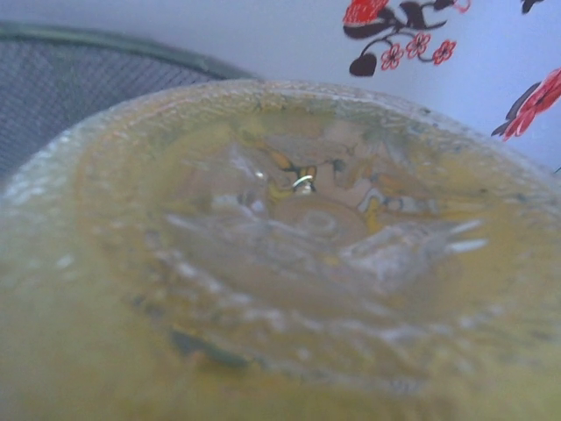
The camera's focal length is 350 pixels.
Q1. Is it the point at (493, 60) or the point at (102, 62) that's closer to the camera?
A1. the point at (102, 62)

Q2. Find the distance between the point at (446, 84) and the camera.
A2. approximately 31.2 cm

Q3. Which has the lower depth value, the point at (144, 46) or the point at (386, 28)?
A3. the point at (144, 46)

